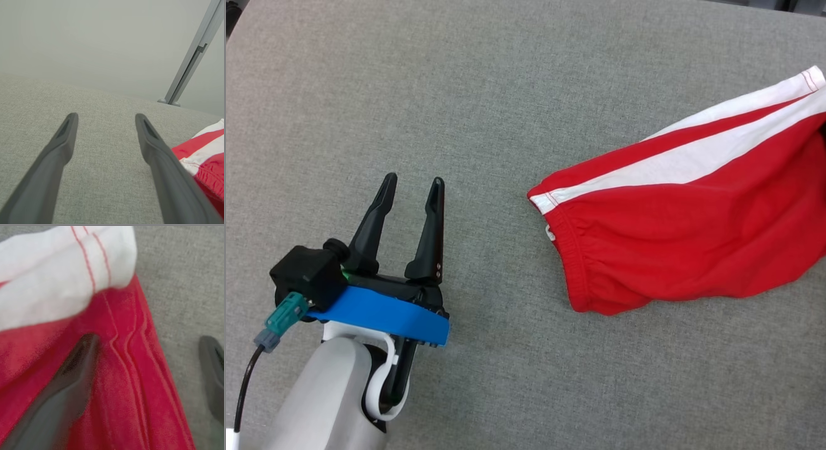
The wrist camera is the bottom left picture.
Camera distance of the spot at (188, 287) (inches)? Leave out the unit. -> 4.1
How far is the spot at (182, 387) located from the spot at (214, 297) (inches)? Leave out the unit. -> 1.6
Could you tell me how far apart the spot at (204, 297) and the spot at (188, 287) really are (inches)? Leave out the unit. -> 0.3
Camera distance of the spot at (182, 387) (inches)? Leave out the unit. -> 3.6
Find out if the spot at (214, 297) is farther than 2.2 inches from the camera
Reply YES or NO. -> YES.
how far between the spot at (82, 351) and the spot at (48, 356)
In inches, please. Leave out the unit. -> 0.6
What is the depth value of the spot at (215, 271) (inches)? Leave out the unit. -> 4.2
